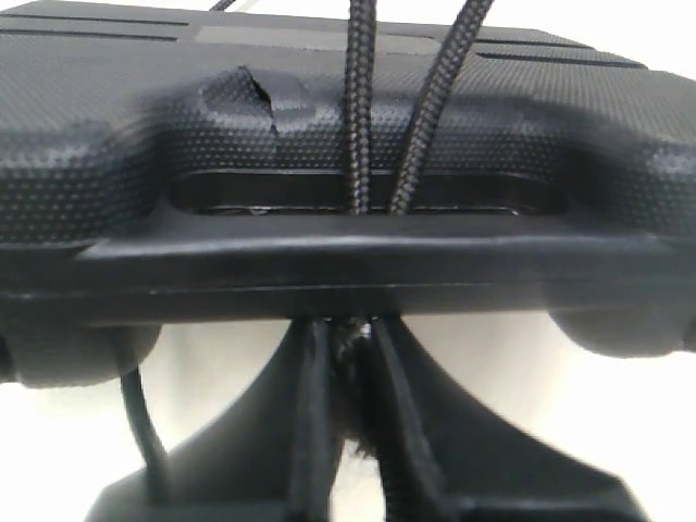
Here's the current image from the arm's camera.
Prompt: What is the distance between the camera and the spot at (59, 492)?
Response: 23.3 centimeters from the camera.

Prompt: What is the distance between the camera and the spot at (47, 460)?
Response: 23.7 centimeters from the camera.

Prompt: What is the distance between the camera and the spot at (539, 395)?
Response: 27.1 centimeters from the camera.

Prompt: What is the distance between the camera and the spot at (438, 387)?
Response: 8.6 centimeters from the camera.

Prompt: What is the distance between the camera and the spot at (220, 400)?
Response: 25.3 centimeters from the camera.

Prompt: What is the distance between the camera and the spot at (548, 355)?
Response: 27.7 centimeters from the camera.

